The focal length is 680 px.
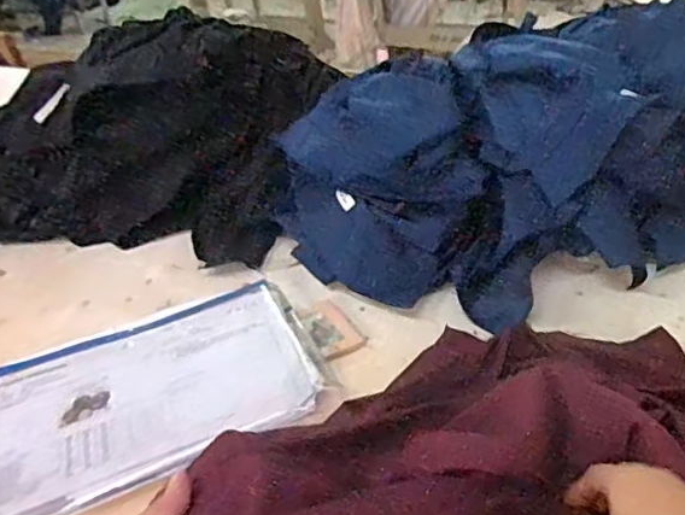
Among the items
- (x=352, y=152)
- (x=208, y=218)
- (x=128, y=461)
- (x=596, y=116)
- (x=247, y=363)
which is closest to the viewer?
(x=128, y=461)

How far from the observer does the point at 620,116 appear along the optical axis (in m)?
0.766

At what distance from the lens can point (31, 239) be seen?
103.5 cm

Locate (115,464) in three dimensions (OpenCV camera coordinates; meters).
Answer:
(-0.194, 0.184, 0.617)

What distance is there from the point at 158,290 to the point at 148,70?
14.67 inches

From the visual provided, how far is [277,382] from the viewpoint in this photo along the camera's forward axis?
66.5 centimetres

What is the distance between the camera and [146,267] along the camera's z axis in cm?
93.0

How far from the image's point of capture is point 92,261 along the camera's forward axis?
97.5 centimetres

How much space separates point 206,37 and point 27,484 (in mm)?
718

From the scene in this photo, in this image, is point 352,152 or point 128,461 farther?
point 352,152

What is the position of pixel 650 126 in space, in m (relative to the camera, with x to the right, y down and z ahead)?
(0.361, -0.154, 0.764)

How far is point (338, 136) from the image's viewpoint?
908 mm

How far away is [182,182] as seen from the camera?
3.404 feet

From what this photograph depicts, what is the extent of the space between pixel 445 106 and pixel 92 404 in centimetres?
53.2

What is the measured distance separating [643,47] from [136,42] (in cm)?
71.5

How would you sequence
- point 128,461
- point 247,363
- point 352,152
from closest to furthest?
point 128,461, point 247,363, point 352,152

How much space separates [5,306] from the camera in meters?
0.905

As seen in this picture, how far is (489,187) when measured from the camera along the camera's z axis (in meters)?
0.814

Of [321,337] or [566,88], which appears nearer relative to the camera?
[321,337]

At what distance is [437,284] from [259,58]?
0.520 m

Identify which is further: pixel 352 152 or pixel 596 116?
pixel 352 152

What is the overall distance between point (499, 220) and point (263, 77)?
0.502 meters

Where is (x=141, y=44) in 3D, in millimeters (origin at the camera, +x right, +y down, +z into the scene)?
(-276, -300, 1099)
